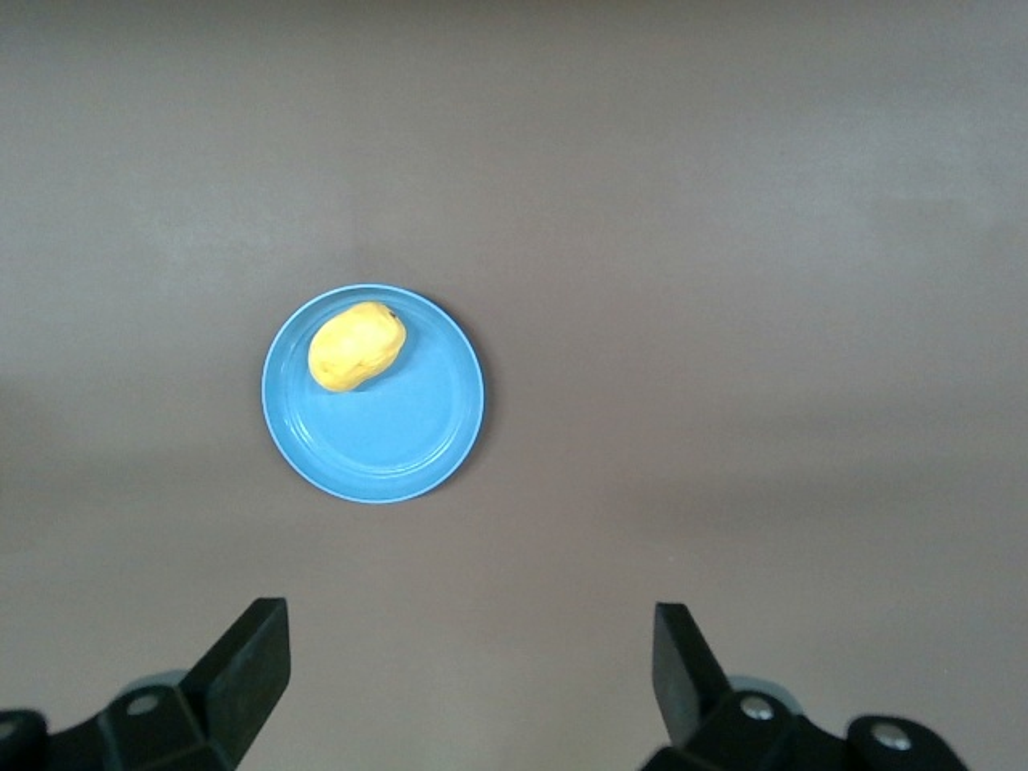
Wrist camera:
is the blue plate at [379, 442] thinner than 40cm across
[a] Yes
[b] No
a
